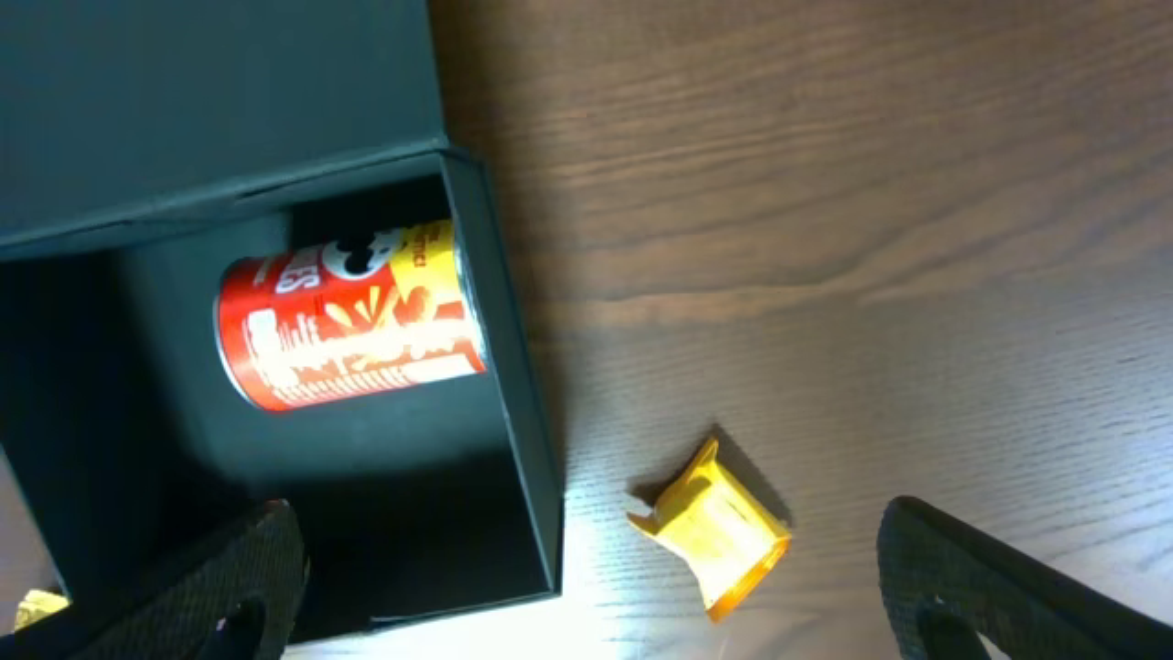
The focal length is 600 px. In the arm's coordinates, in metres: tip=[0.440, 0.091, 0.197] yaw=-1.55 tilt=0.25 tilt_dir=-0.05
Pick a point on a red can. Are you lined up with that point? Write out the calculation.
Red can: at (349, 323)
Spot straight below the gripper: (575, 324)
Error right in the picture: about -0.087 m
Error up in the picture: about 0.012 m
Picture right, in the arm's axes = (cos(yaw), sin(yaw)) = (cos(-1.55), sin(-1.55)) = (0.021, -1.000)
Picture up, in the arm's axes = (-sin(yaw), cos(yaw)) = (1.000, 0.021)
Move = error right * picture right + error up * picture up = -0.087 * (0.021, -1.000) + 0.012 * (1.000, 0.021) = (0.010, 0.087) m
New position = tip + move = (0.440, 0.091) + (0.010, 0.087) = (0.450, 0.178) m
Length of the move = sqrt(0.010^2 + 0.087^2) = 0.088 m
Lined up (within 0.02 m)? 0.088 >= 0.02, so no
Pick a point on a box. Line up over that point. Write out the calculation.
Box: at (226, 136)
Spot straight below the gripper: (575, 324)
Error right in the picture: about -0.126 m
Error up in the picture: about 0.080 m
Picture right, in the arm's axes = (cos(yaw), sin(yaw)) = (cos(-1.55), sin(-1.55)) = (0.021, -1.000)
Picture up, in the arm's axes = (-sin(yaw), cos(yaw)) = (1.000, 0.021)
Move = error right * picture right + error up * picture up = -0.126 * (0.021, -1.000) + 0.080 * (1.000, 0.021) = (0.077, 0.128) m
New position = tip + move = (0.440, 0.091) + (0.077, 0.128) = (0.517, 0.219) m
Length of the move = sqrt(0.077^2 + 0.128^2) = 0.149 m
Lined up to begin with (within 0.02 m)? 0.149 >= 0.02, so no
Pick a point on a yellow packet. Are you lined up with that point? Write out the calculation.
Yellow packet: at (710, 523)
Spot straight below the gripper: (575, 324)
Error right in the picture: about 0.066 m
Error up in the picture: about -0.095 m
Picture right, in the arm's axes = (cos(yaw), sin(yaw)) = (cos(-1.55), sin(-1.55)) = (0.021, -1.000)
Picture up, in the arm's axes = (-sin(yaw), cos(yaw)) = (1.000, 0.021)
Move = error right * picture right + error up * picture up = 0.066 * (0.021, -1.000) + (-0.095) * (1.000, 0.021) = (-0.094, -0.068) m
New position = tip + move = (0.440, 0.091) + (-0.094, -0.068) = (0.346, 0.023) m
Length of the move = sqrt((-0.094)^2 + (-0.068)^2) = 0.116 m
Lined up (within 0.02 m)? 0.116 >= 0.02, so no
